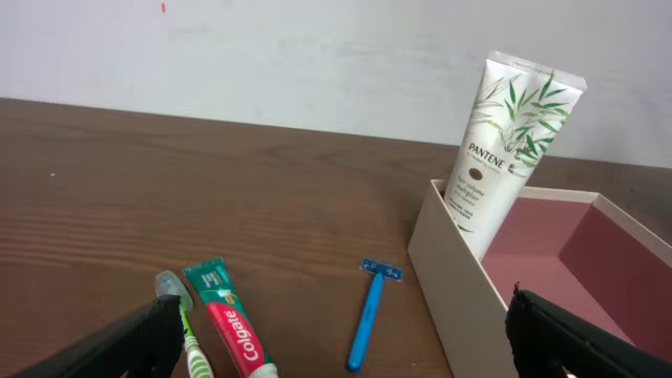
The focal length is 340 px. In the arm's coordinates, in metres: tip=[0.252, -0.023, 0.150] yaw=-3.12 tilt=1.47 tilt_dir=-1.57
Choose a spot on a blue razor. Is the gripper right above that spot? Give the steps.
Blue razor: at (381, 269)
Spot straight below the gripper: below the picture
Gap right in the picture ≈ 0.070 m
Gap up in the picture ≈ 0.180 m
Picture right, in the arm's axes = (cos(yaw), sin(yaw)) = (cos(-3.12), sin(-3.12)) = (-1.000, -0.022)
Picture up, in the arm's axes = (-sin(yaw), cos(yaw)) = (0.022, -1.000)
Move = gap right × picture right + gap up × picture up = 0.070 × (-1.000, -0.022) + 0.180 × (0.022, -1.000) = (-0.066, -0.182) m
Goal = tip + move = (0.252, -0.023) + (-0.066, -0.182) = (0.186, -0.205) m
Distance to move = √((-0.066)² + (-0.182)²) = 0.194 m
Lined up (within 0.02 m)? 0.194 ≥ 0.02, so no
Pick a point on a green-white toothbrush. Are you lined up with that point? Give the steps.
Green-white toothbrush: at (169, 285)
Spot straight below the gripper: below the picture
Gap right in the picture ≈ -0.106 m
Gap up in the picture ≈ 0.118 m
Picture right, in the arm's axes = (cos(yaw), sin(yaw)) = (cos(-3.12), sin(-3.12)) = (-1.000, -0.022)
Picture up, in the arm's axes = (-sin(yaw), cos(yaw)) = (0.022, -1.000)
Move = gap right × picture right + gap up × picture up = -0.106 × (-1.000, -0.022) + 0.118 × (0.022, -1.000) = (0.109, -0.116) m
Goal = tip + move = (0.252, -0.023) + (0.109, -0.116) = (0.361, -0.139) m
Distance to move = √(0.109² + (-0.116)²) = 0.159 m
Lined up (within 0.02 m)? 0.159 ≥ 0.02, so no
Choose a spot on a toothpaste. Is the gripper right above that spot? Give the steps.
Toothpaste: at (206, 274)
Spot straight below the gripper: below the picture
Gap right in the picture ≈ -0.087 m
Gap up in the picture ≈ 0.144 m
Picture right, in the arm's axes = (cos(yaw), sin(yaw)) = (cos(-3.12), sin(-3.12)) = (-1.000, -0.022)
Picture up, in the arm's axes = (-sin(yaw), cos(yaw)) = (0.022, -1.000)
Move = gap right × picture right + gap up × picture up = -0.087 × (-1.000, -0.022) + 0.144 × (0.022, -1.000) = (0.090, -0.142) m
Goal = tip + move = (0.252, -0.023) + (0.090, -0.142) = (0.342, -0.165) m
Distance to move = √(0.090² + (-0.142)²) = 0.168 m
Lined up (within 0.02 m)? 0.168 ≥ 0.02, so no
